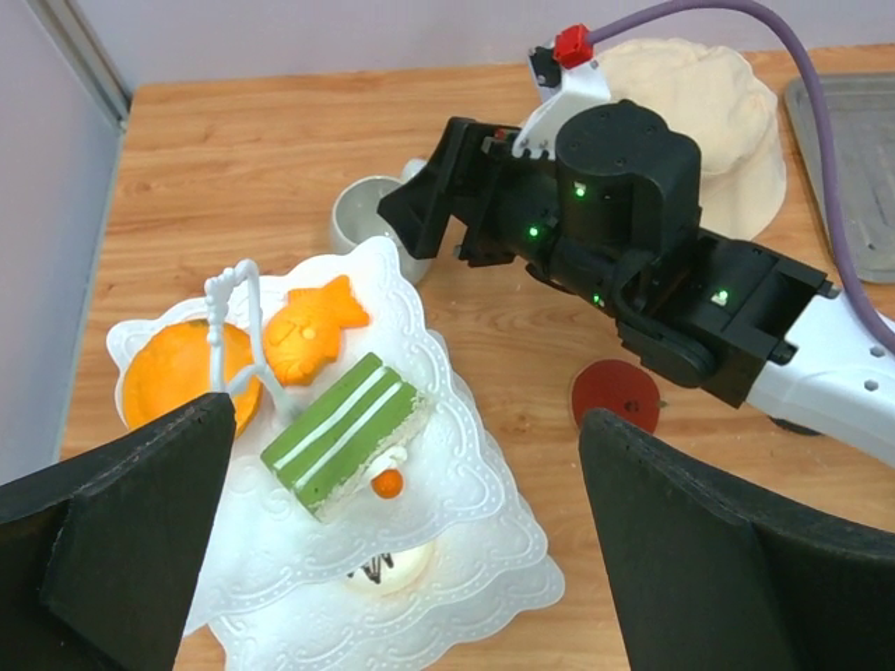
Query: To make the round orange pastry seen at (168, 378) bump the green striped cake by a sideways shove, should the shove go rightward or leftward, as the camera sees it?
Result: rightward
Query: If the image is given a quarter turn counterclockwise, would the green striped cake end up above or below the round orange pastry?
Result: above
